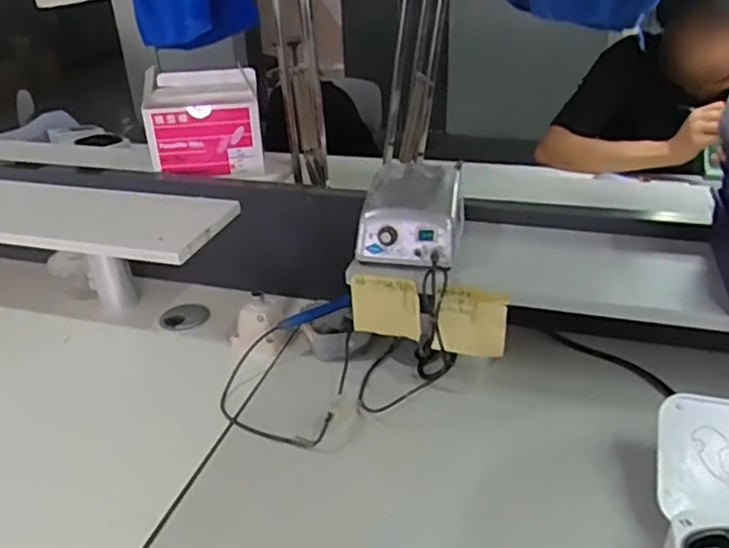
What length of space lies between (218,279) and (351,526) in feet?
1.53

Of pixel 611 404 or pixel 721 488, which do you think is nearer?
pixel 721 488

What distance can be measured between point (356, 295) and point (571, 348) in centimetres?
28.8

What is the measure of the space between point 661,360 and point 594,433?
0.24 meters

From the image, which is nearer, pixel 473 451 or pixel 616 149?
pixel 473 451

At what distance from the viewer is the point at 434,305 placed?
616 millimetres

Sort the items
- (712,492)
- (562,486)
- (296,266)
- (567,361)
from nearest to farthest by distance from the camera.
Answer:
(712,492), (562,486), (567,361), (296,266)

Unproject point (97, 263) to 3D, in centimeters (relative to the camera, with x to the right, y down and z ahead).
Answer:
(-37.0, -1.5, 86.0)

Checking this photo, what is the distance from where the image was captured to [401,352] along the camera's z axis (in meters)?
0.76

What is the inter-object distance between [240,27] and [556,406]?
76.9cm

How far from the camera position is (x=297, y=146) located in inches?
37.98

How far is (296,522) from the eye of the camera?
56.2cm

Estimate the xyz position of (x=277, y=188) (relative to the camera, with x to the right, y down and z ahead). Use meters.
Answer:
(-0.115, -0.113, 0.820)

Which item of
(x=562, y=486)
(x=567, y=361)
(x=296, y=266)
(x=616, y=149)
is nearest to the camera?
(x=562, y=486)

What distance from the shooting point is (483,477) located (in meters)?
0.61

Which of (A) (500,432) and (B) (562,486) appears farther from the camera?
(A) (500,432)

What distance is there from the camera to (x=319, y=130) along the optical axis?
951 mm

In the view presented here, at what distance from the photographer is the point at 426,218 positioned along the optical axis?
2.103 ft

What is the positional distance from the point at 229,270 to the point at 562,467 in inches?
20.99

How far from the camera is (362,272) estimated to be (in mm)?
658

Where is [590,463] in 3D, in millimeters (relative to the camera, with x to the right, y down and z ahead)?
(223, 186, 611)

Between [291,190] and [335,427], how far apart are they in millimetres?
318

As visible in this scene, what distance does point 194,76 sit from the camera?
102.4 centimetres
